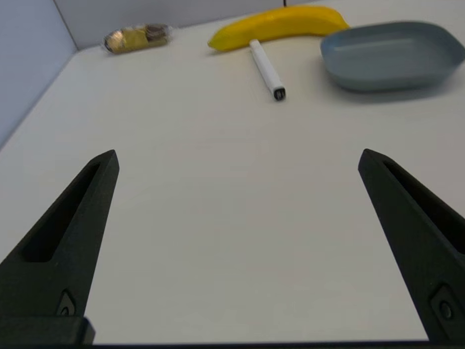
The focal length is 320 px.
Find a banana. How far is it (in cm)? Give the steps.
Position in the image: (281, 22)
Edges: (213, 35), (341, 15)
Apparent size = √((341 - 213)² + (35 - 15)²) = 130 px
Physical size ≈ 17.8 cm
Depth = focal length × physical size / apparent size = 320 × 17.8 / 130 = 43.8 cm
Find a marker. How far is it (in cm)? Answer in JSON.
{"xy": [268, 72], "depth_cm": 38.9}
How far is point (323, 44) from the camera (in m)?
0.387
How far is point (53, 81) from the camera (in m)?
0.546
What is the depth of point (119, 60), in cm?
55.4
